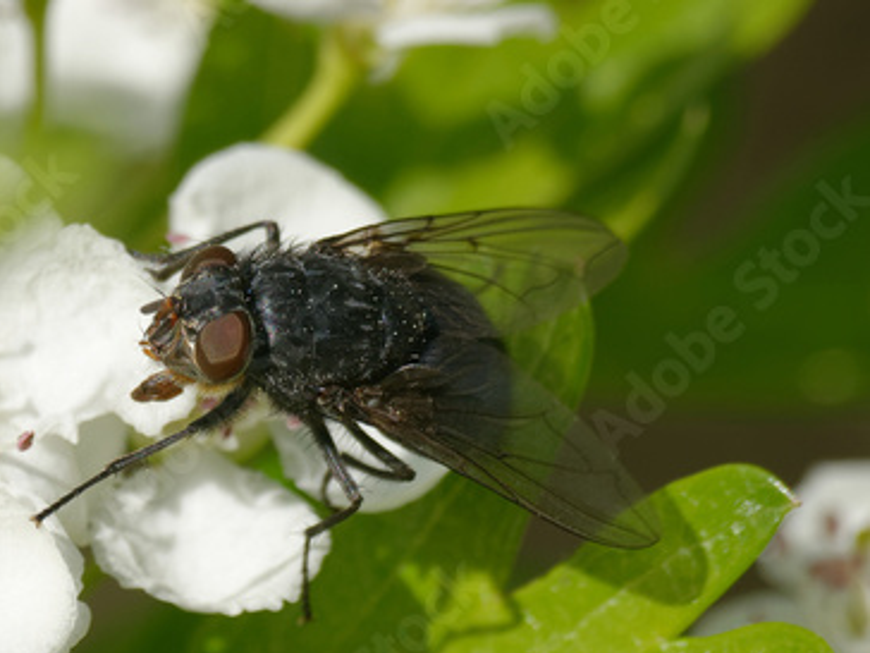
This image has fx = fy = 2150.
Find the depth of the flower petal at (65, 333). Roughly is fine.

5 centimetres

depth from camera for the spot at pixel (127, 34)
Roughly is fine.

6 centimetres

The spot at pixel (268, 553) is how far from the camera? Roughly is fine.

5 centimetres

Where along the depth axis is the fly, counting from the camera? Roughly is fine.

5 centimetres

